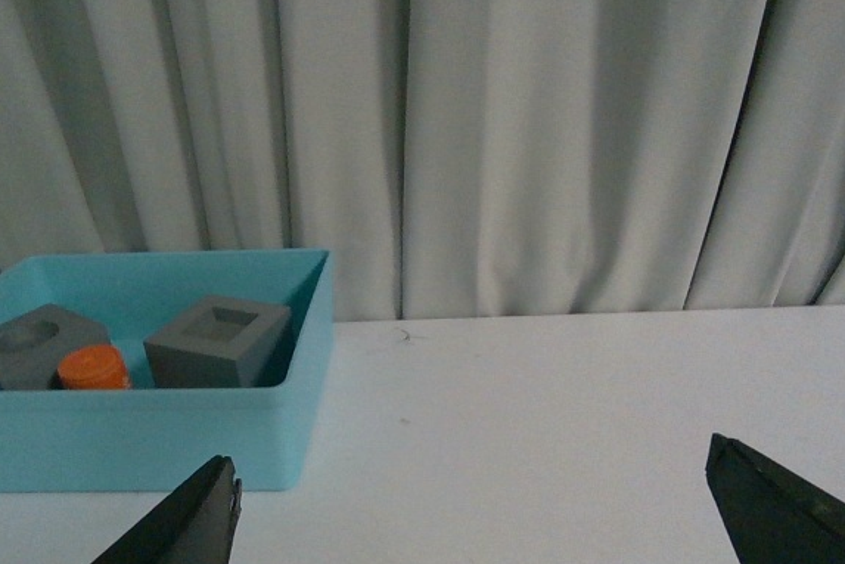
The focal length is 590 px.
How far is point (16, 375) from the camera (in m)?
0.454
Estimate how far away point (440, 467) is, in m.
0.473
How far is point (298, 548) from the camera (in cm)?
40.8
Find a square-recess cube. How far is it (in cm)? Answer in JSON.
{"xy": [220, 344], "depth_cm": 47.6}
